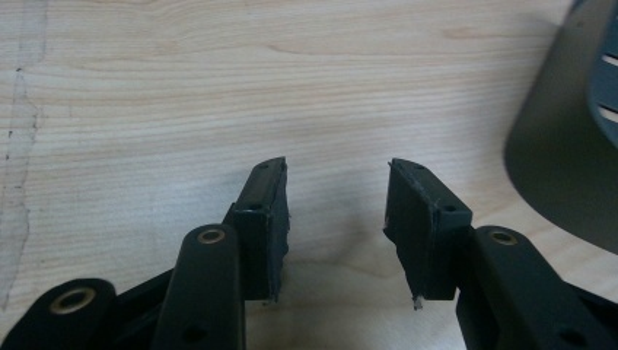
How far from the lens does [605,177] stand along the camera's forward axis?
98 millimetres

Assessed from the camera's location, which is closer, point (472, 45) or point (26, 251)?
point (26, 251)

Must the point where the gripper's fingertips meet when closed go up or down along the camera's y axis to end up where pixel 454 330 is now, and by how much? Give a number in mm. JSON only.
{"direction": "down", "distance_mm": 44}

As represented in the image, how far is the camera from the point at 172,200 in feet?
0.369

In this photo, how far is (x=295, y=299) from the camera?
0.103 meters

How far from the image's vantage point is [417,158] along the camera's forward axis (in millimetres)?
130

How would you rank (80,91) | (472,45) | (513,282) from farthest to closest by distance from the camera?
(472,45) > (80,91) > (513,282)

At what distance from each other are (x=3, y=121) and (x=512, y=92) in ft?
0.706

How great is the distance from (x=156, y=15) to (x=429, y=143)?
0.138 metres

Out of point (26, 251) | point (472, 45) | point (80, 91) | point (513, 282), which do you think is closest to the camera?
point (513, 282)

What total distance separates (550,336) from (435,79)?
126mm

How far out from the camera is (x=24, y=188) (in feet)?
0.357

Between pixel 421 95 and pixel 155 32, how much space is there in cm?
12.5

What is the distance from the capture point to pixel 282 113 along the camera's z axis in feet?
0.434

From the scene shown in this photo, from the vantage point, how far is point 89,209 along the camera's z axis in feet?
0.355

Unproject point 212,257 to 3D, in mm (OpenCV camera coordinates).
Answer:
(-19, 16, 63)

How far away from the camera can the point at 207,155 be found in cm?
12.1

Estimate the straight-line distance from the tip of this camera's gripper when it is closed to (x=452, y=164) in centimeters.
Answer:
5.4

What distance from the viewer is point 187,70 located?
136mm

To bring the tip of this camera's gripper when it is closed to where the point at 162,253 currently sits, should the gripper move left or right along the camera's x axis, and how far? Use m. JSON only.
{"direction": "left", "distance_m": 0.058}

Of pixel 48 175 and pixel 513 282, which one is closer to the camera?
pixel 513 282

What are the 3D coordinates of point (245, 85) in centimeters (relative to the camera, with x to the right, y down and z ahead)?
(-2.7, -3.9, 13.6)

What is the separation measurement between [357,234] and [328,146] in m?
0.037

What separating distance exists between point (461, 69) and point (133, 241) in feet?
0.523

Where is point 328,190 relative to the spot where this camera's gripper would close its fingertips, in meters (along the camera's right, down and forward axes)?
(-0.002, -0.002, 0.006)

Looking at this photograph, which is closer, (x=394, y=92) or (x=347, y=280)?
(x=347, y=280)

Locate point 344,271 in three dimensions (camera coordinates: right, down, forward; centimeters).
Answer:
(1.2, 3.3, 10.8)
